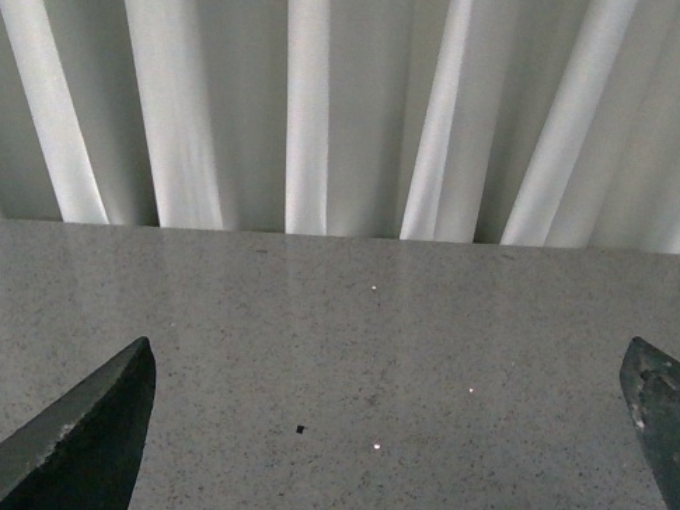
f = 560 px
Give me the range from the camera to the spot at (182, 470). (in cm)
38.5 cm

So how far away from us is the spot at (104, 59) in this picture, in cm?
55.4 cm

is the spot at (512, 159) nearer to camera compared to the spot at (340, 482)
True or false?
False

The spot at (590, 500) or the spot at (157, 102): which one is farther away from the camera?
The spot at (157, 102)

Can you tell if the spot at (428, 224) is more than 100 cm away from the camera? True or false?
False

